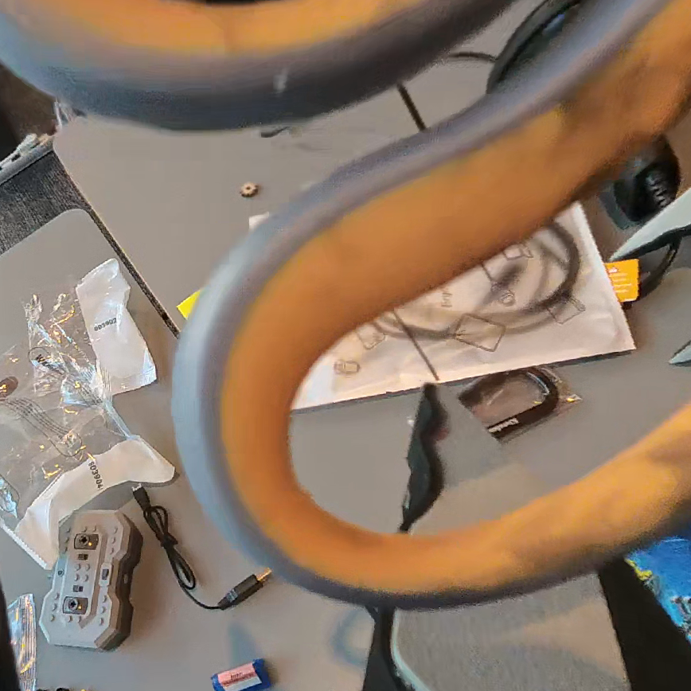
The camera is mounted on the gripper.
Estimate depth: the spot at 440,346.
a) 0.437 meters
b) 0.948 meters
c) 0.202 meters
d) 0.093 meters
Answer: a)
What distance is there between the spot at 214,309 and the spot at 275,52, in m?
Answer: 0.019 meters.
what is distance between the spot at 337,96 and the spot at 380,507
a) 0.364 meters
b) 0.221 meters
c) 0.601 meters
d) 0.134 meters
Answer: a)
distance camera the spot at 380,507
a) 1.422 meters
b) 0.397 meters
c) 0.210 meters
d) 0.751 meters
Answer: b)
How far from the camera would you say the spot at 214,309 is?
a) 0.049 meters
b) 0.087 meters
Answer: a)
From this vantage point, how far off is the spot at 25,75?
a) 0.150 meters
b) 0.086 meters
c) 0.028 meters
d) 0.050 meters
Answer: d)
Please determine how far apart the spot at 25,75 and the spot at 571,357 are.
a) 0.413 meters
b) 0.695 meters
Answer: a)
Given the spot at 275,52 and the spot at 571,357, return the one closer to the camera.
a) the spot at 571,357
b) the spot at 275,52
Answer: b)
